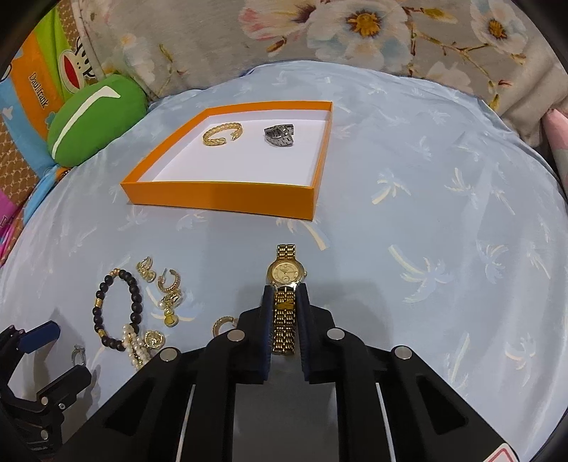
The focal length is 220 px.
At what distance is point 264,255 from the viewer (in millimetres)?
149

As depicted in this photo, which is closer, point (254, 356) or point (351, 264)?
point (254, 356)

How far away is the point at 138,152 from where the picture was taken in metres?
0.309

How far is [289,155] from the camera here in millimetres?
228

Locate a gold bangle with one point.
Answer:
(222,134)

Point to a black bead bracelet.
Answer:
[117, 309]

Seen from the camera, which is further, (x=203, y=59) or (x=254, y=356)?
(x=203, y=59)

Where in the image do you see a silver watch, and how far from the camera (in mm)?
[279,135], 248 mm

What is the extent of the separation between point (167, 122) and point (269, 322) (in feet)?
1.476

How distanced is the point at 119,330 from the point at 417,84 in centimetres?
58.6

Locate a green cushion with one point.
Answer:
(95, 118)

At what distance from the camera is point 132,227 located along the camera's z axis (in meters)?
0.184

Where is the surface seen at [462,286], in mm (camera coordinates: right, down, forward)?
(124, 33, 115)

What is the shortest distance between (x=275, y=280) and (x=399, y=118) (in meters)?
0.302

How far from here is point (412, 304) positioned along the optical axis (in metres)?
0.115

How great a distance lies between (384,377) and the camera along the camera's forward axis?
2.47 inches

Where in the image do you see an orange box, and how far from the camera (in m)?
(220, 193), 0.164 m

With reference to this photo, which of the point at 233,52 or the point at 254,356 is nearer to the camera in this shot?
the point at 254,356

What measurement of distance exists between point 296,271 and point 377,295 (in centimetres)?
5.3

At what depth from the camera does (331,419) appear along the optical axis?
81 millimetres

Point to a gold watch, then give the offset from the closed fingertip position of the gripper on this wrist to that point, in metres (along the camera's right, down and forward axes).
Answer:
(285, 273), offset (-0.001, -0.015, 0.004)

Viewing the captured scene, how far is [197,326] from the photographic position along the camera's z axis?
11.9cm

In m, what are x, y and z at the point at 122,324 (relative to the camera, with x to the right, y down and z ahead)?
(-0.120, 0.062, 0.119)
